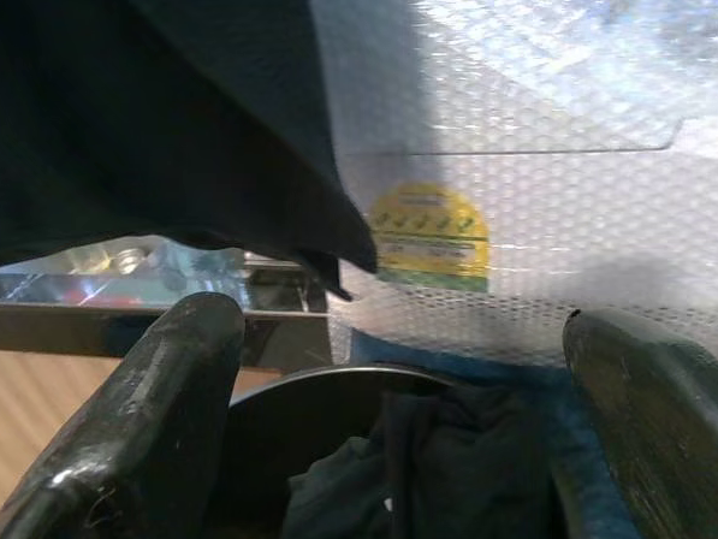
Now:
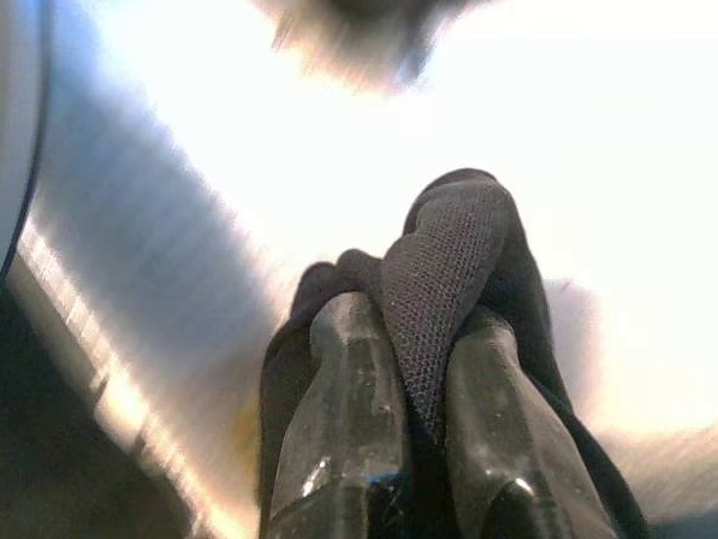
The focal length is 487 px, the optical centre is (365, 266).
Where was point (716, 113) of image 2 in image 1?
out of view
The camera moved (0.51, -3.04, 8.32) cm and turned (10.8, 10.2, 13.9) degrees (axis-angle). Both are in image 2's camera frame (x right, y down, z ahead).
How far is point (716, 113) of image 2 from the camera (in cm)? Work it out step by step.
In image 1: out of view, so can't triangulate
Depth ≈ 17.0 cm
